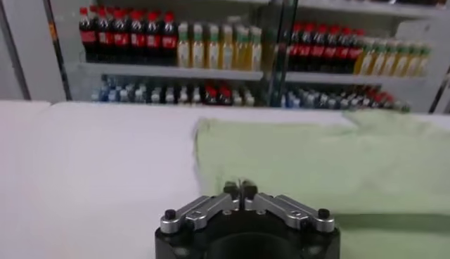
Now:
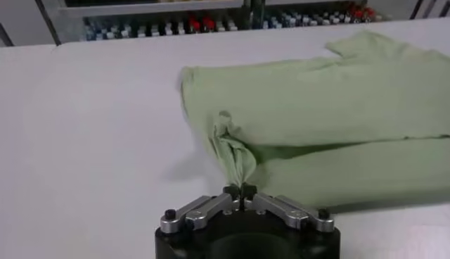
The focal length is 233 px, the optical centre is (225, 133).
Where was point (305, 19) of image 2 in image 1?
[323, 97]
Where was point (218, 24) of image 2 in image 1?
[234, 94]
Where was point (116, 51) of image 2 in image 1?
[119, 117]
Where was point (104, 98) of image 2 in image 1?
[81, 188]
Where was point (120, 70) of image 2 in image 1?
[117, 144]
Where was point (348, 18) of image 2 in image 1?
[367, 100]
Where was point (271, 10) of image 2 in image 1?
[288, 85]
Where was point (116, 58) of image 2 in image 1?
[116, 127]
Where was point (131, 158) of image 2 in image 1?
out of view
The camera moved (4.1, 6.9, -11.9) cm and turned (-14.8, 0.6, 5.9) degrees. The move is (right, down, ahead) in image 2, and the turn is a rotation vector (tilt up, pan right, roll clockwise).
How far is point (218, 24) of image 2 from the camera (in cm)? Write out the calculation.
Match in image 1: (234, 94)
Lens distortion: small
With the camera's turn undone = (234, 94) rotated by (14.8, -0.6, -5.9) degrees = (225, 27)
Shift in x = 225 - 218 = 7 px, too small to triangulate
Depth by eye ≈ 133.4 cm
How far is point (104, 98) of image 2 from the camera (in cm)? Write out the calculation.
Match in image 1: (81, 188)
Lens distortion: small
With the camera's turn undone = (81, 188) rotated by (14.8, -0.6, -5.9) degrees = (86, 141)
Shift in y = 141 - 98 = 43 px
Pixels from centre = 141 - 133 = 8 px
Depth = (focal length × move down - pixels from centre × move ahead) / shift = (233 × 6.9 - 8 × (-11.9)) / 43 = (1607.7 - (-95.2)) / 43 = 1702.9 / 43 = 39.6 cm
